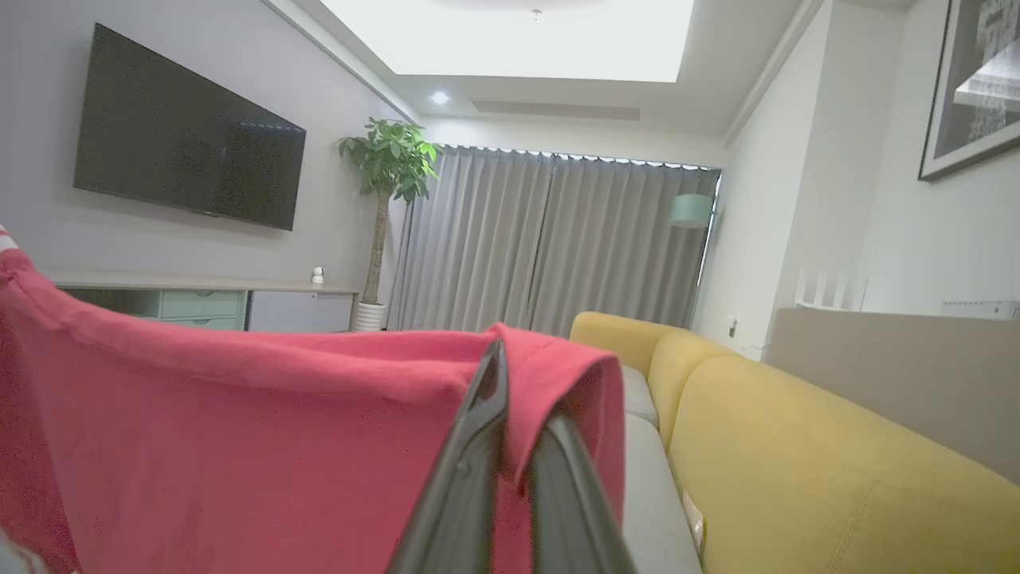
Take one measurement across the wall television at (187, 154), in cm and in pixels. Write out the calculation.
Physical span ~ 72.9 cm
Edge pixels: (176, 208), (204, 77)
Apparent span = sqrt((204 - 176)**2 + (208 - 77)**2) = 134 px
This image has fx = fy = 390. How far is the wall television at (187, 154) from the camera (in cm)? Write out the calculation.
Distance = focal length * physical span / apparent span = 390 * 72.9 / 134 = 212.2 cm
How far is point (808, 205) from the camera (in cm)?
157.2
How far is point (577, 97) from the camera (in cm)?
332.0
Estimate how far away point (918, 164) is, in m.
1.268
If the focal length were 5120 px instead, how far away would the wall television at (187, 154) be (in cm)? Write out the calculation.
Distance = focal length * physical span / apparent span = 5120 * 72.9 / 134 = 2785.4 cm
